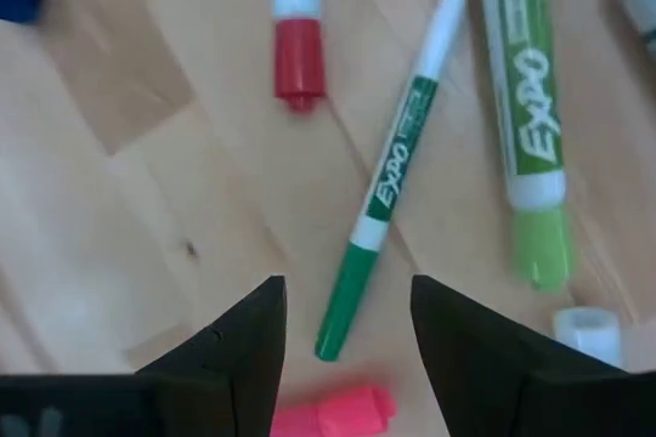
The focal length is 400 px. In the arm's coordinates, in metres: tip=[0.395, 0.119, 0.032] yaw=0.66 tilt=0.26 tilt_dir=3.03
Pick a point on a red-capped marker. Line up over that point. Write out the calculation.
Red-capped marker: at (299, 43)
Going straight down, the gripper lands at: (358, 258)
Error right in the image ≈ -0.019 m
Error up in the image ≈ 0.070 m
Image right, in the arm's axes = (cos(yaw), sin(yaw)) = (cos(0.66), sin(0.66)) = (0.790, 0.613)
Image up, in the arm's axes = (-sin(yaw), cos(yaw)) = (-0.613, 0.790)
Move = error right × image right + error up × image up = -0.019 × (0.790, 0.613) + 0.070 × (-0.613, 0.790) = (-0.058, 0.044) m
Target = tip + move = (0.395, 0.119) + (-0.058, 0.044) = (0.337, 0.163) m
Distance to move = √((-0.058)² + 0.044²) = 0.073 m
Lined up before moving (within 0.02 m)? 0.073 ≥ 0.02, so no
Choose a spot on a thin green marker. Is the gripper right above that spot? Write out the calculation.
Thin green marker: at (383, 194)
Going straight down, the gripper lands at: (358, 258)
Error right in the image ≈ 0.009 m
Error up in the image ≈ 0.022 m
Image right, in the arm's axes = (cos(yaw), sin(yaw)) = (cos(0.66), sin(0.66)) = (0.790, 0.613)
Image up, in the arm's axes = (-sin(yaw), cos(yaw)) = (-0.613, 0.790)
Move = error right × image right + error up × image up = 0.009 × (0.790, 0.613) + 0.022 × (-0.613, 0.790) = (-0.006, 0.023) m
Target = tip + move = (0.395, 0.119) + (-0.006, 0.023) = (0.389, 0.142) m
Distance to move = √((-0.006)² + 0.023²) = 0.024 m
Lined up (within 0.02 m)? 0.024 ≥ 0.02, so no
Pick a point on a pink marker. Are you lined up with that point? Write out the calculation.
Pink marker: at (334, 413)
Going straight down, the gripper lands at: (358, 258)
Error right in the image ≈ -0.007 m
Error up in the image ≈ -0.061 m
Image right, in the arm's axes = (cos(yaw), sin(yaw)) = (cos(0.66), sin(0.66)) = (0.790, 0.613)
Image up, in the arm's axes = (-sin(yaw), cos(yaw)) = (-0.613, 0.790)
Move = error right × image right + error up × image up = -0.007 × (0.790, 0.613) + (-0.061) × (-0.613, 0.790) = (0.032, -0.052) m
Target = tip + move = (0.395, 0.119) + (0.032, -0.052) = (0.427, 0.067) m
Distance to move = √(0.032² + (-0.052)²) = 0.061 m
Lined up (within 0.02 m)? 0.061 ≥ 0.02, so no
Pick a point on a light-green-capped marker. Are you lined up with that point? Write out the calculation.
Light-green-capped marker: at (529, 134)
Going straight down, the gripper lands at: (358, 258)
Error right in the image ≈ 0.050 m
Error up in the image ≈ 0.042 m
Image right, in the arm's axes = (cos(yaw), sin(yaw)) = (cos(0.66), sin(0.66)) = (0.790, 0.613)
Image up, in the arm's axes = (-sin(yaw), cos(yaw)) = (-0.613, 0.790)
Move = error right × image right + error up × image up = 0.050 × (0.790, 0.613) + 0.042 × (-0.613, 0.790) = (0.014, 0.064) m
Target = tip + move = (0.395, 0.119) + (0.014, 0.064) = (0.409, 0.183) m
Distance to move = √(0.014² + 0.064²) = 0.066 m
Lined up (within 0.02 m)? 0.066 ≥ 0.02, so no
